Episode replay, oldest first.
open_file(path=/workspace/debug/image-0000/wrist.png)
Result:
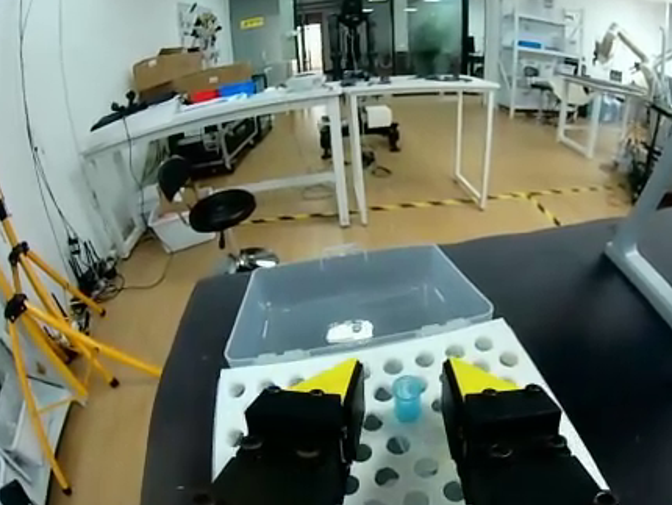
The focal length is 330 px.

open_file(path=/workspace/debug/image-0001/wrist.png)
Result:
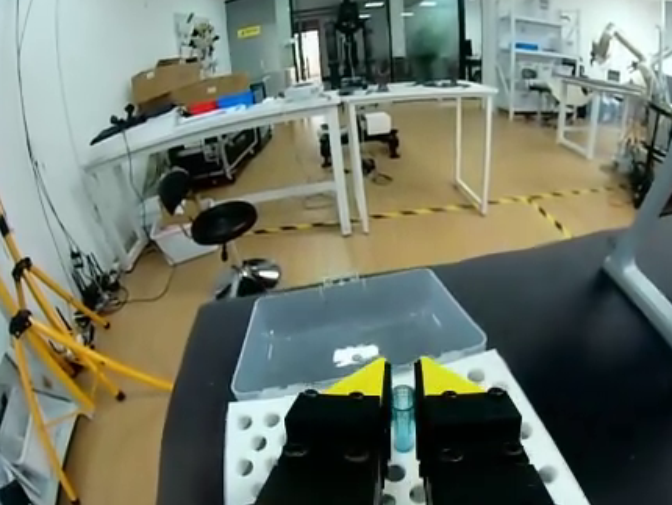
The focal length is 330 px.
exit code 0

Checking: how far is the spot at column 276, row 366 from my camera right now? Measured from the camera, the spot at column 276, row 366 is 0.22 m away.
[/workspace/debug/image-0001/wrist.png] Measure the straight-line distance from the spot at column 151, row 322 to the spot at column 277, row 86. Measured in 3D, the distance from the spot at column 151, row 322 to the spot at column 277, row 86 is 4.76 m.
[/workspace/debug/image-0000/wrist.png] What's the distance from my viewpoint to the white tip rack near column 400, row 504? The picture puts the white tip rack near column 400, row 504 at a depth of 0.08 m.
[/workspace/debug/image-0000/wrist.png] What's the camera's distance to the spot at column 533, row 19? From the lens, the spot at column 533, row 19 is about 2.99 m away.
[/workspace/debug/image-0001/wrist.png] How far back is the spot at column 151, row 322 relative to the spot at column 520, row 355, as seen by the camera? The front-to-back separation from the spot at column 520, row 355 back to the spot at column 151, row 322 is 1.26 m.
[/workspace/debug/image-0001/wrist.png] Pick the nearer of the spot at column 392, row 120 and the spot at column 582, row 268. For the spot at column 392, row 120 versus the spot at column 582, row 268, closer to the camera is the spot at column 582, row 268.
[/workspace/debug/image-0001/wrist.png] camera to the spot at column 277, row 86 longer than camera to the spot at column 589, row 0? yes
